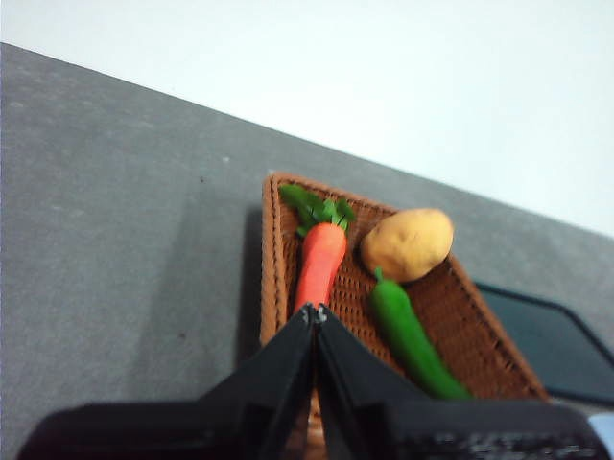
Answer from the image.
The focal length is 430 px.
- If a horizontal line swept down the image from its top edge, which would it touch first, the potato or the pepper seen at 413,335?
- the potato
- If the photo were flipped horizontally, which side would the potato be on, right or left?
- left
